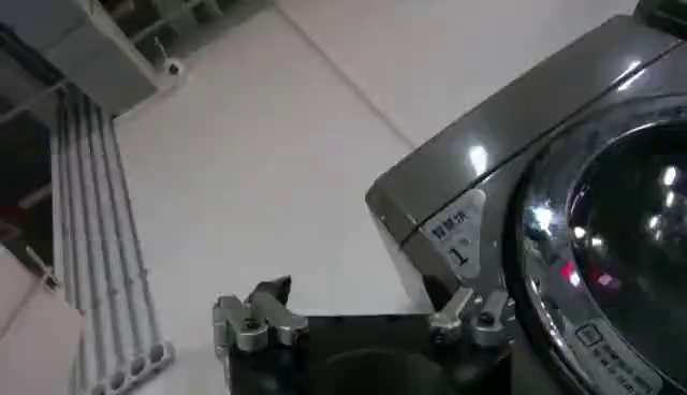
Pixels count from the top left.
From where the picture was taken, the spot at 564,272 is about 477 mm away.
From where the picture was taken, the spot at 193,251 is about 1673 mm away.
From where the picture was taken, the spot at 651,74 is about 635 mm away.
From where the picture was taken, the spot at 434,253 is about 591 mm away.
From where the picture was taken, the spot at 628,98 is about 622 mm away.
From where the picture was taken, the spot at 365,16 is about 2278 mm away.
